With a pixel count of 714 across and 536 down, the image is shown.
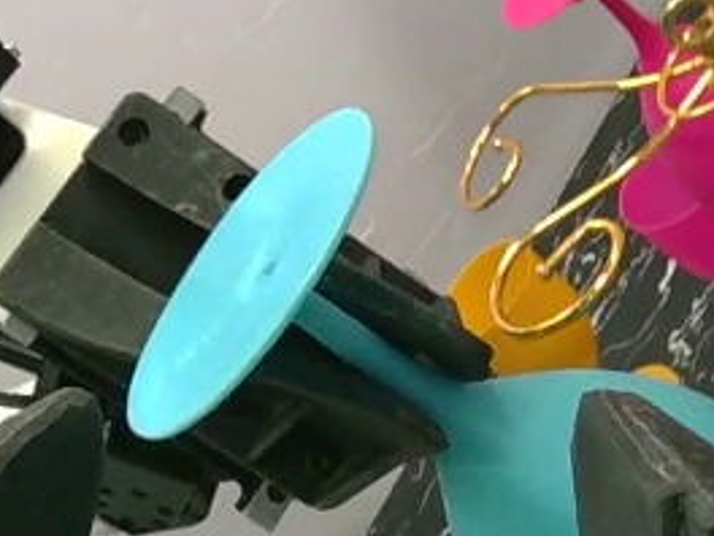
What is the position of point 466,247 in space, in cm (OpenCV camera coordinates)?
(10.7, -1.9, 103.3)

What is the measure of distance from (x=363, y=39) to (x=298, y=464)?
77.0cm

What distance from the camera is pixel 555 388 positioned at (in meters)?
0.23

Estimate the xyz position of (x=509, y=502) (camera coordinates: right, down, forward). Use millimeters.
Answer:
(32, 50, 224)

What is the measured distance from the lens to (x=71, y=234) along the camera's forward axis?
0.27 metres

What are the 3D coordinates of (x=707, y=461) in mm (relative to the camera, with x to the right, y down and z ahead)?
(36, 20, 109)

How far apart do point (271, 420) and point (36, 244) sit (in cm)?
7.7

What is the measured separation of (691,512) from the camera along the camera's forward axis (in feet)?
0.32

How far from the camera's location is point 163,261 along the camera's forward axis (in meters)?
0.27

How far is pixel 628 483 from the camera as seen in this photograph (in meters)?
0.12

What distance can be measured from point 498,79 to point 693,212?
1.570ft

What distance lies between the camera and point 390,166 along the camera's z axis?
99.3 cm

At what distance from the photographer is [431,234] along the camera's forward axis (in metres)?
1.02

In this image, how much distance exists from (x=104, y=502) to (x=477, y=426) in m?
0.23

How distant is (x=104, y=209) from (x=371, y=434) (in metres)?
0.09

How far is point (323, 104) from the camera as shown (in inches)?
37.88

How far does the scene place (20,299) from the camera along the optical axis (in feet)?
0.84

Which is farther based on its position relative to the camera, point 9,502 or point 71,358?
point 71,358
